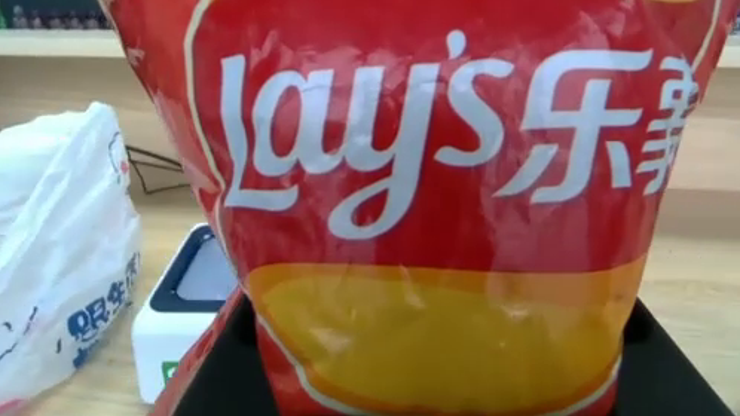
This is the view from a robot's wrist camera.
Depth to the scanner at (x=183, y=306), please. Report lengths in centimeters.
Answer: 27.9 cm
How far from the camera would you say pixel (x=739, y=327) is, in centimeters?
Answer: 35.8 cm
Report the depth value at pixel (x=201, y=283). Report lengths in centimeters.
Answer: 30.0 cm
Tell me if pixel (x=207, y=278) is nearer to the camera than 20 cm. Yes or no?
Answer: no
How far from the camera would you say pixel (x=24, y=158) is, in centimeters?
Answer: 39.3 cm
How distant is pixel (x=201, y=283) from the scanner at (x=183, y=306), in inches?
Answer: 0.9 in
